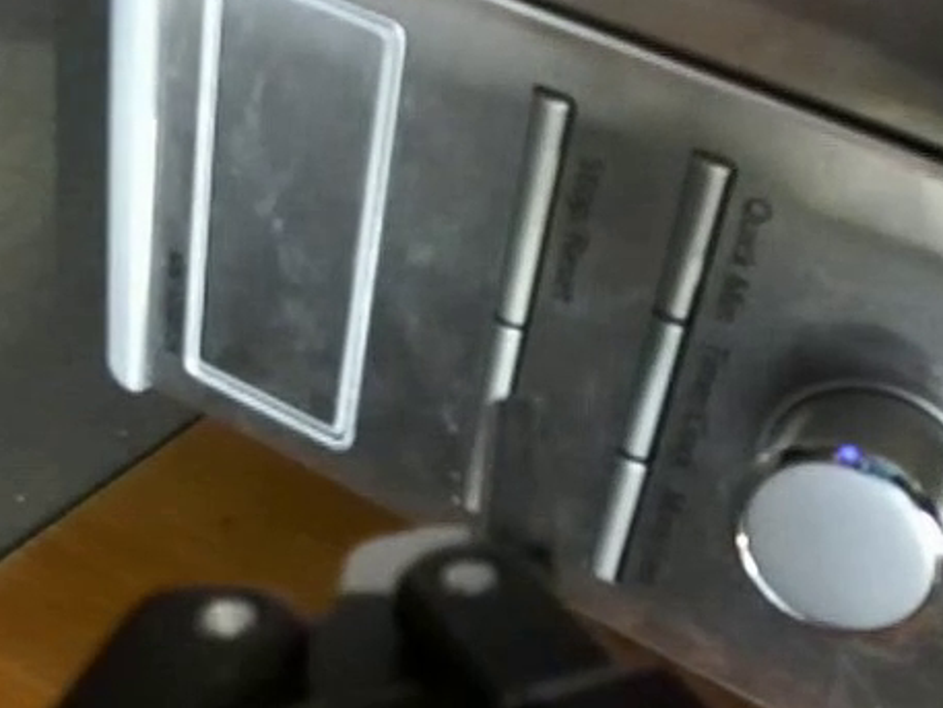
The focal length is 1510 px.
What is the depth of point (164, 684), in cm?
10.6
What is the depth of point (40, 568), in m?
0.271
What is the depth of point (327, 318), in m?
0.222
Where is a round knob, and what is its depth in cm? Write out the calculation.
Location: (863, 521)
Endpoints: (830, 627), (903, 397)
Size in the image = sqrt((903 - 830)^2 + (627 - 397)^2) = 241 px
True size: about 2.8 cm
Depth = focal length * true size / size in the image = 1510 * 2.8 / 241 = 17.5 cm
